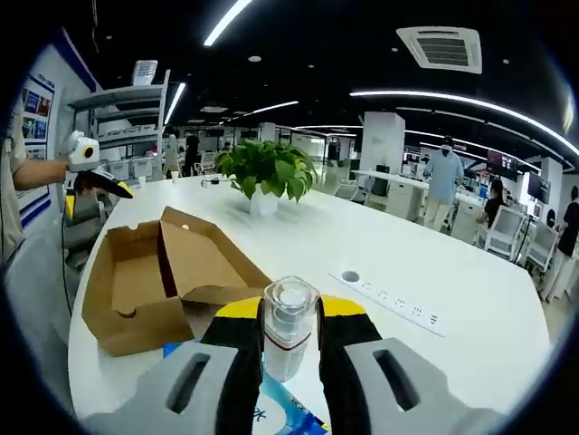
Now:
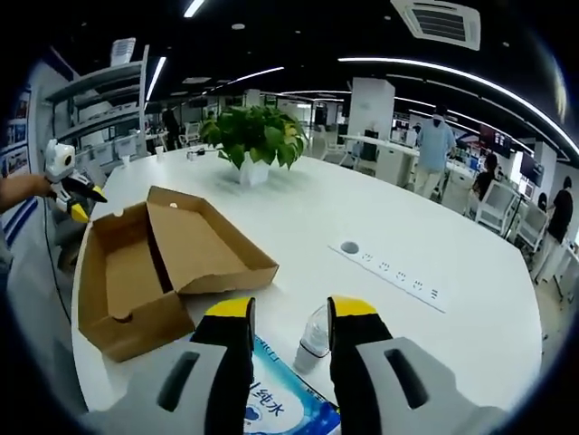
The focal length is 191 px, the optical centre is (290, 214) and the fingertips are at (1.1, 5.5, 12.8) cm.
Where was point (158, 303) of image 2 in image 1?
[162, 305]
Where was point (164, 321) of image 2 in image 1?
[165, 322]
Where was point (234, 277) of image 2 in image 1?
[235, 292]
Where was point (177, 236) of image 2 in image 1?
[187, 252]
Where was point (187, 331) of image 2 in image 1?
[185, 336]
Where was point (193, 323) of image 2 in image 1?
[191, 329]
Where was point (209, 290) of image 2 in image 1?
[210, 301]
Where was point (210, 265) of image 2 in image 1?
[214, 279]
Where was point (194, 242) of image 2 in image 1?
[201, 260]
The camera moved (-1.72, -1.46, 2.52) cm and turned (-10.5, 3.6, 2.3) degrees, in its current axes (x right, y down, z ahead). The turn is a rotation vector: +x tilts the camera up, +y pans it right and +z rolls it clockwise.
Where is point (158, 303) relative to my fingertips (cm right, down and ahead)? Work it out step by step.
In image 1: (162, 305)
Lens distortion: too large to triangulate
Depth: about 15.3 cm
Right of the camera: about -14.2 cm
Down from the camera: about 9.6 cm
Offset = (right, down, depth) - fingertips = (-14.2, 9.6, 15.3) - (1.1, 5.5, 12.8) = (-15.3, 4.1, 2.5) cm
If I closed now, would that point be between the fingertips? no
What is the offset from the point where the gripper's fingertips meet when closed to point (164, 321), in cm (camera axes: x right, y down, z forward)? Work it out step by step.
In image 1: (165, 322)
Lens distortion: too large to triangulate
Depth: about 16.2 cm
Right of the camera: about -14.9 cm
Down from the camera: about 12.6 cm
Offset = (right, down, depth) - fingertips = (-14.9, 12.6, 16.2) - (1.1, 5.5, 12.8) = (-16.0, 7.1, 3.4) cm
If I closed now, would that point be between the fingertips? no
